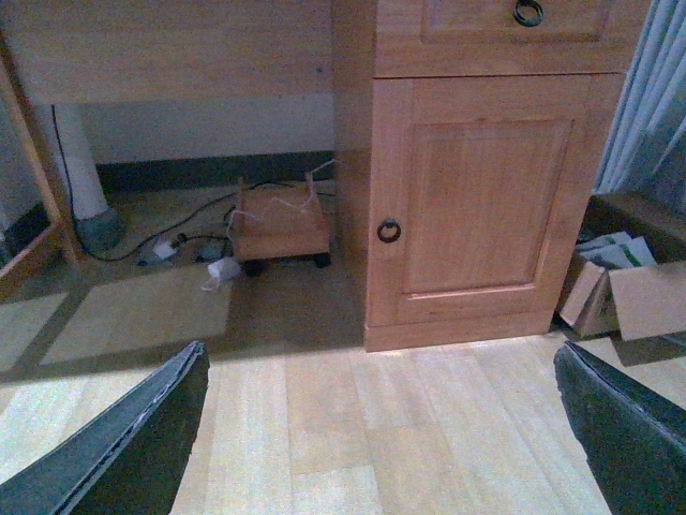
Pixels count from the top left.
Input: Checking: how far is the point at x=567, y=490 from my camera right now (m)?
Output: 0.629
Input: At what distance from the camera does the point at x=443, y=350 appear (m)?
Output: 0.909
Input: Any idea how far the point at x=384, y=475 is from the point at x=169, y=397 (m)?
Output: 0.655
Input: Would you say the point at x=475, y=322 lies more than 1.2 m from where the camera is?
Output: No
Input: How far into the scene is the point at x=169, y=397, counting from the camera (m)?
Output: 0.081
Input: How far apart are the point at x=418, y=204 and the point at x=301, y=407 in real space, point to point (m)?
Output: 0.421
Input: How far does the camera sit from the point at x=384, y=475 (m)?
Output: 0.654
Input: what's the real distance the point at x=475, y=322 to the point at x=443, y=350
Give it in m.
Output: 0.115
